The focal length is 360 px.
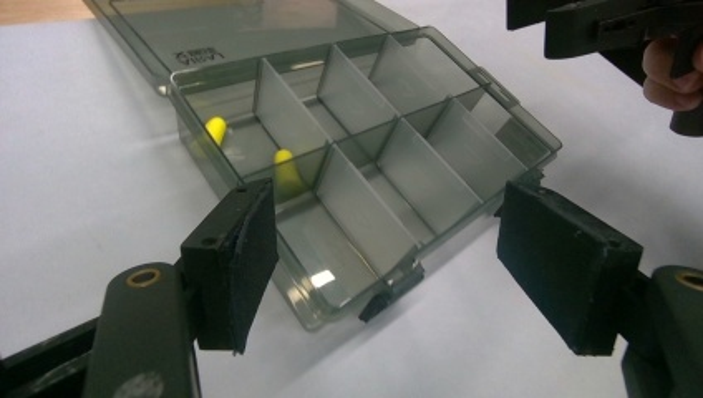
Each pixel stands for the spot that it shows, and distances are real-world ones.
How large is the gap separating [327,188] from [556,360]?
0.499 feet

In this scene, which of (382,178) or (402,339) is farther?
(382,178)

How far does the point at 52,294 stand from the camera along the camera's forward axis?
138mm

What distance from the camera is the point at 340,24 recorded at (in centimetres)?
30.6

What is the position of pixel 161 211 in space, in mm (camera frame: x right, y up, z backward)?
(-89, -6, -169)

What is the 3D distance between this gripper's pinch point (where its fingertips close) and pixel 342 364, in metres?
0.08

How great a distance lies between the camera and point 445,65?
0.26 m

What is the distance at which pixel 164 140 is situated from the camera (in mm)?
191

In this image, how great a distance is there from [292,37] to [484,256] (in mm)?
211

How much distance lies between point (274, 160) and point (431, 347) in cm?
12.9

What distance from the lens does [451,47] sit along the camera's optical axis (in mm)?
261

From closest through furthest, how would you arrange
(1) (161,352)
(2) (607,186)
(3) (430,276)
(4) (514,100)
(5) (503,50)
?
1. (1) (161,352)
2. (3) (430,276)
3. (4) (514,100)
4. (2) (607,186)
5. (5) (503,50)

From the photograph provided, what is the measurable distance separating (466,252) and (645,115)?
33.9 cm

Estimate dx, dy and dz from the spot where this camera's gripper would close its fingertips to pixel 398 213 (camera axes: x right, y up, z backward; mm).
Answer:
(18, -2, -100)

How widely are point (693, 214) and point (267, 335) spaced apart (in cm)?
37.0

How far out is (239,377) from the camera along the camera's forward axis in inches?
5.58

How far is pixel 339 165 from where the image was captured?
0.561 ft

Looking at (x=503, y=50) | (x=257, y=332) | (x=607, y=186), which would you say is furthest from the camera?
(x=503, y=50)

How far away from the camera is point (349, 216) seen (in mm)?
182

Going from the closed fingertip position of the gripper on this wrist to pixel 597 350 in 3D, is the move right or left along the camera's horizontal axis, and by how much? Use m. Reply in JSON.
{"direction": "right", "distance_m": 0.040}

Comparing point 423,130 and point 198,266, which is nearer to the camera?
point 198,266

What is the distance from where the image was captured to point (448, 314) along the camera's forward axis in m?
0.18

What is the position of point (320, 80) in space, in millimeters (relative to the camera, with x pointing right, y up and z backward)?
(-19, 77, -234)

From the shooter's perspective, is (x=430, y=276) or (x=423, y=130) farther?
(x=423, y=130)

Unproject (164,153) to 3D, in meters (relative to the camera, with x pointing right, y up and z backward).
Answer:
(-0.097, 0.023, -0.187)

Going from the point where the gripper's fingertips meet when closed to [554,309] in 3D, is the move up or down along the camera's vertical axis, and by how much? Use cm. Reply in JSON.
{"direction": "down", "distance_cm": 1.8}

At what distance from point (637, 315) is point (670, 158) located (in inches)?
15.71
